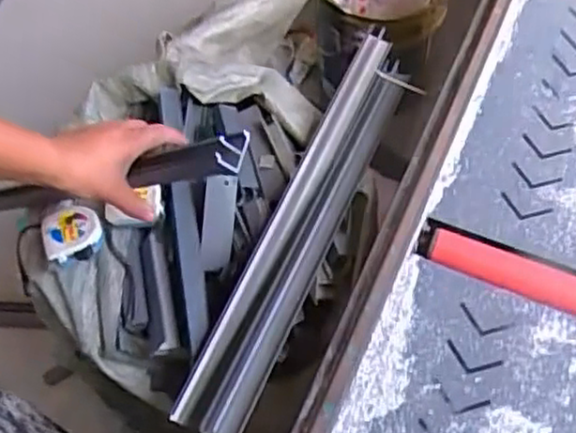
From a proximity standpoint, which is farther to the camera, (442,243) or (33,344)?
(33,344)

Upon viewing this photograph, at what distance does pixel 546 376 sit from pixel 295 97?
1.584 ft

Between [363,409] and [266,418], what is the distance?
181 millimetres

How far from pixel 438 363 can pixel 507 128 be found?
0.973ft

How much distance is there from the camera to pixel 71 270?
0.825 metres

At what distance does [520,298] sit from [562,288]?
0.046 metres

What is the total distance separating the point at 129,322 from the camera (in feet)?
2.651

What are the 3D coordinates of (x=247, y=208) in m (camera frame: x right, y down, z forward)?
(-0.049, -0.009, 0.868)

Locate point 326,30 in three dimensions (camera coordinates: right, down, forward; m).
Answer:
(0.082, -0.389, 1.524)

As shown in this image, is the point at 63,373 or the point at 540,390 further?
the point at 63,373

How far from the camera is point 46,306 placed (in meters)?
0.857

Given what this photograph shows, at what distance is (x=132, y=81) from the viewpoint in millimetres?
955

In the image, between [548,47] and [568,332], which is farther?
[548,47]

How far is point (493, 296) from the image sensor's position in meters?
0.730

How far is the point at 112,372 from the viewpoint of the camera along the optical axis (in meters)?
0.814

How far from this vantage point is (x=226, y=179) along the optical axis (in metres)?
0.843

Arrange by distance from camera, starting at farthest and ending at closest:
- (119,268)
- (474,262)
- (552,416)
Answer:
(119,268) → (474,262) → (552,416)

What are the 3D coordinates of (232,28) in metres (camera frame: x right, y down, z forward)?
(-0.090, -0.301, 1.170)

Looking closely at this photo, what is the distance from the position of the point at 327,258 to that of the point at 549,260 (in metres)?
0.242

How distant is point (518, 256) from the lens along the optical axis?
0.749m

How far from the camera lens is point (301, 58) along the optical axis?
1.808m

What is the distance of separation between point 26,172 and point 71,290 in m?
0.249

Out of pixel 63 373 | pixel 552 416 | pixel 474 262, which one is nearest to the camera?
pixel 552 416
